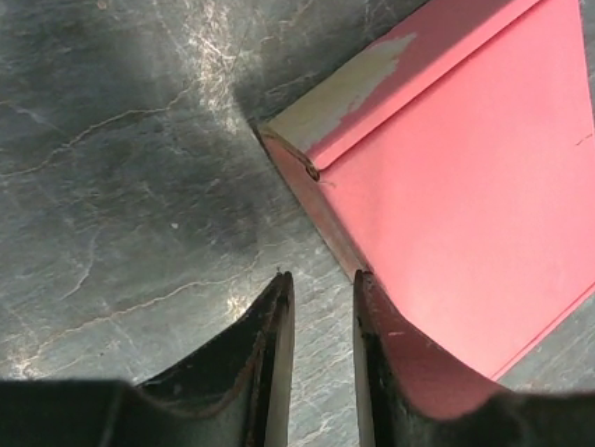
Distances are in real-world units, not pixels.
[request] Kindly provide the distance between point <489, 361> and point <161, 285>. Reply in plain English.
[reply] I'd say 11.1 centimeters.
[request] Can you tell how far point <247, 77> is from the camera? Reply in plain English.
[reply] I'd say 13.0 centimeters.
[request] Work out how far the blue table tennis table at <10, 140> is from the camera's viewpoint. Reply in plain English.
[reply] The camera can't see the blue table tennis table from here.
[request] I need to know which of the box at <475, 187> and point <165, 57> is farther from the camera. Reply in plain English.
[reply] Farther: the box at <475, 187>
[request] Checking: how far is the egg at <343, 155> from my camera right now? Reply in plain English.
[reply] The camera can't see the egg from here.
